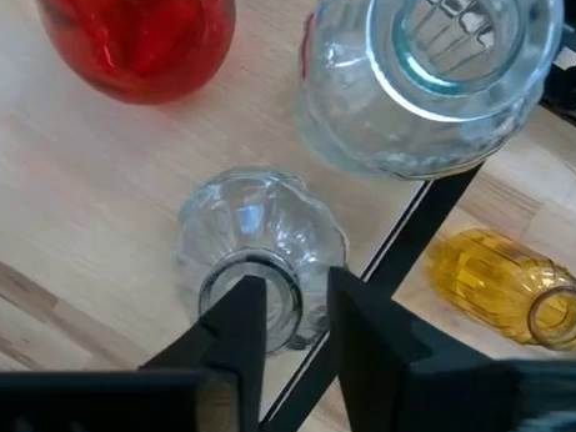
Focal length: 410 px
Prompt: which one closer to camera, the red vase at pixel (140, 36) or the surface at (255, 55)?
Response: The red vase at pixel (140, 36).

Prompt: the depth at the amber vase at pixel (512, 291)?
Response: The amber vase at pixel (512, 291) sits about 9.6 in away.

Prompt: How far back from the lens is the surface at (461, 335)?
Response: Roughly 13.4 in from the viewpoint.

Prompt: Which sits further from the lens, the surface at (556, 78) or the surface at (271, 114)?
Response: The surface at (556, 78) lies farther out.

